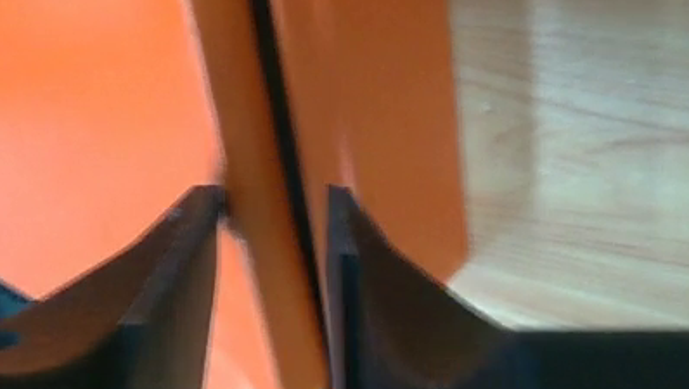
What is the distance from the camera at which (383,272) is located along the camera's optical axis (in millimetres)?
100

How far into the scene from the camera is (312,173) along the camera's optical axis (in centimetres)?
16.3

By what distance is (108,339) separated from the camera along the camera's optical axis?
0.076m

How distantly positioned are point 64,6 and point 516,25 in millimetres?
106

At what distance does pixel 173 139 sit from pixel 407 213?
66mm

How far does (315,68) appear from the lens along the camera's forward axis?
0.155 m

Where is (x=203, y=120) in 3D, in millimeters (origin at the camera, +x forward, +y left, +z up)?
(146, 28, 15)

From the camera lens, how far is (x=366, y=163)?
6.87 inches

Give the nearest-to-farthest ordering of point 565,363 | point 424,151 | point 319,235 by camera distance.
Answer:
1. point 565,363
2. point 319,235
3. point 424,151

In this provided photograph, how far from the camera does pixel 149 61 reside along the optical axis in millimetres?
149

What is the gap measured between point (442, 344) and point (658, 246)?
0.130 m

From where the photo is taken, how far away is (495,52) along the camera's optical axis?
18.6 centimetres

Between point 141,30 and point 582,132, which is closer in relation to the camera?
point 141,30

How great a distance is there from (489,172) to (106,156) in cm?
10.1

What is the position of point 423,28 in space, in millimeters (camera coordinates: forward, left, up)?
(180, -19, 41)

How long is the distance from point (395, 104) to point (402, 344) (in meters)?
0.109

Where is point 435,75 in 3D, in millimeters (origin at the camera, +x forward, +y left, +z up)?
(189, -23, 31)

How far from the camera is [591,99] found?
0.583 feet

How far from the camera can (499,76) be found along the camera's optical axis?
0.621ft

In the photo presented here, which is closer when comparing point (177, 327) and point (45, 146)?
point (177, 327)

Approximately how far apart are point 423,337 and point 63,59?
12.7 centimetres

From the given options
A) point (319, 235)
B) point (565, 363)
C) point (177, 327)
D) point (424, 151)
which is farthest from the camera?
point (424, 151)

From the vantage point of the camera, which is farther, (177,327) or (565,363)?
(177,327)
